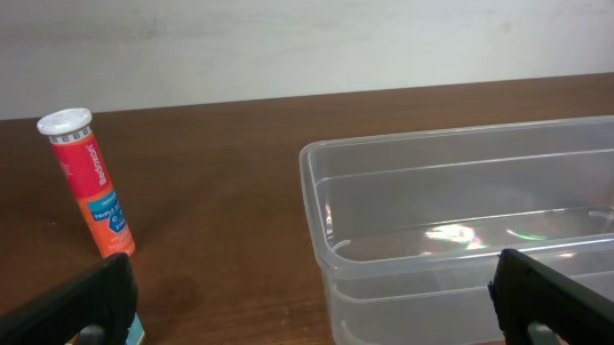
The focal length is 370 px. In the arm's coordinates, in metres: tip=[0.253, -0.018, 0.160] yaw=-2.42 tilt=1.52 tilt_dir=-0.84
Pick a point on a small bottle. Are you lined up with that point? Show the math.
Small bottle: at (63, 126)
Going straight down, the gripper lands: below the picture
Offset right in the picture ≈ -0.179 m
Offset up in the picture ≈ 0.159 m
Picture right, in the arm's axes = (cos(yaw), sin(yaw)) = (cos(-2.42), sin(-2.42)) = (-0.751, -0.661)
Picture up, in the arm's axes = (-sin(yaw), cos(yaw)) = (0.661, -0.751)
Move = offset right * picture right + offset up * picture up = -0.179 * (-0.751, -0.661) + 0.159 * (0.661, -0.751) = (0.240, -0.001) m
New position = tip + move = (0.253, -0.018) + (0.240, -0.001) = (0.493, -0.019) m
Distance to move = sqrt(0.240^2 + (-0.001)^2) = 0.240 m
Lined up (within 0.02 m)? 0.240 >= 0.02, so no
